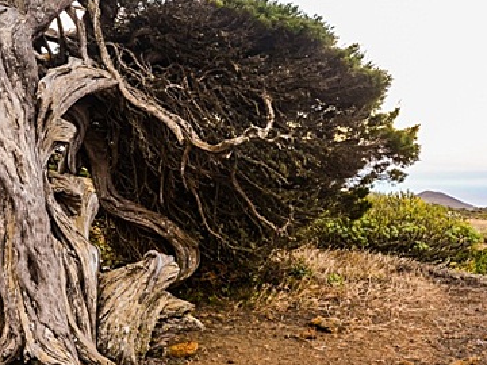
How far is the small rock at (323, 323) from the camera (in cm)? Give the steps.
Opposite edges: (309, 323), (341, 326)
Actual size ≈ 32.1 cm
Size in pixels = √((341 − 309)² + (326 − 323)²) = 32 px
Focal length ≈ 560 px
Distance from the camera = focal length × actual size / size in pixels = 560 × 32.1 / 32 = 561.8 cm
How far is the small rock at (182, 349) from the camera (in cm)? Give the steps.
Opposite edges: (166, 351), (198, 348)
Actual size ≈ 26.4 cm
Size in pixels = √((198 − 166)² + (351 − 348)²) = 32 px
Distance from the camera = focal length × actual size / size in pixels = 560 × 26.4 / 32 = 462.0 cm
